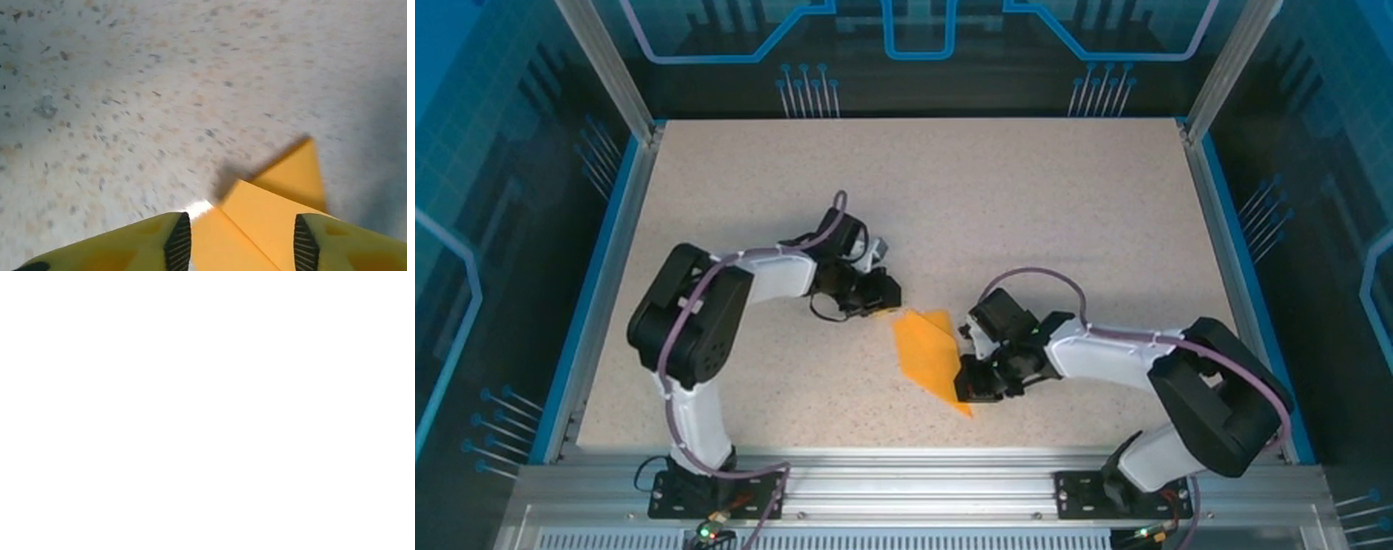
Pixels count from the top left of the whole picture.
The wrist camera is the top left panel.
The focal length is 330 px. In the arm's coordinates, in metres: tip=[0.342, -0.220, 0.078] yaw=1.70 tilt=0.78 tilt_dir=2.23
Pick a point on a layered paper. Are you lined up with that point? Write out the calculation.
Layered paper: pixel (272, 202)
Where the gripper would land, going straight down: (144, 173)
Offset right in the picture ≈ 0.074 m
Offset up in the picture ≈ -0.031 m
Picture right, in the arm's axes = (cos(yaw), sin(yaw)) = (cos(1.70), sin(1.70)) = (-0.129, 0.992)
Picture up, in the arm's axes = (-sin(yaw), cos(yaw)) = (-0.992, -0.129)
Move = offset right × picture right + offset up × picture up = 0.074 × (-0.129, 0.992) + (-0.031) × (-0.992, -0.129) = (0.021, 0.077) m
Goal = tip + move = (0.342, -0.220) + (0.021, 0.077) = (0.363, -0.143) m
Length of the move = √(0.021² + 0.077²) = 0.080 m
Lined up (within 0.02 m)? 0.080 ≥ 0.02, so no
